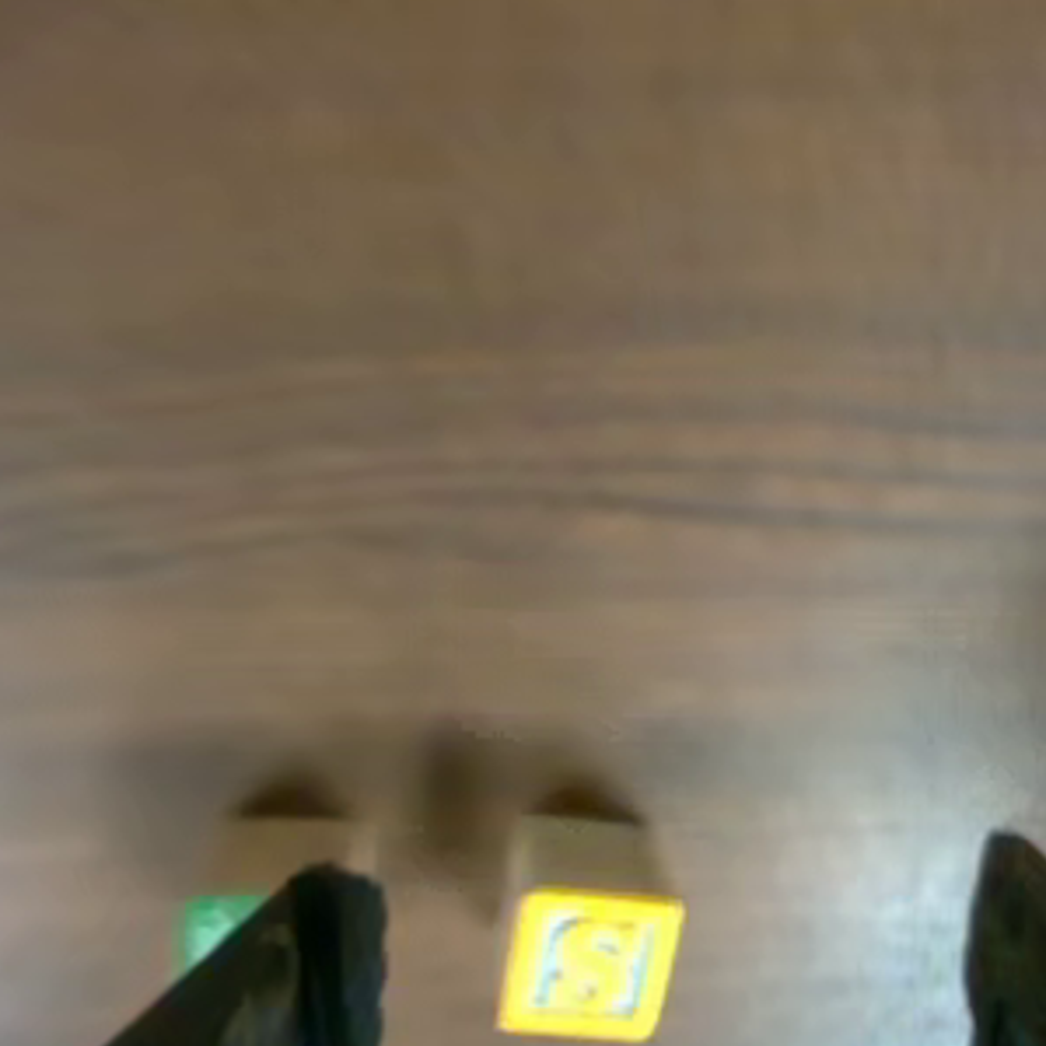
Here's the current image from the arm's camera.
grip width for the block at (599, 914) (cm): 3.2
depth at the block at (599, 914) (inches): 8.5
